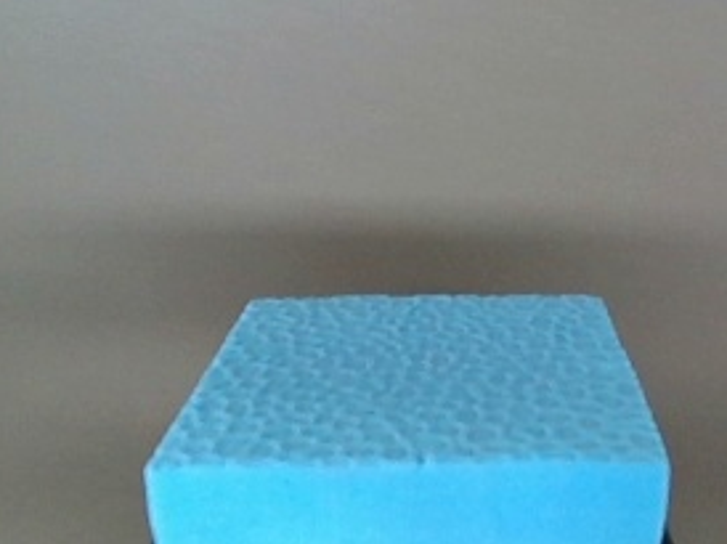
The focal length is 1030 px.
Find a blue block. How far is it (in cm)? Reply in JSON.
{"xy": [407, 489], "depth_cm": 12.1}
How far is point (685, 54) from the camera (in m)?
0.307
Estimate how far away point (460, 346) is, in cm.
15.2
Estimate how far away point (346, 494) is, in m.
0.121
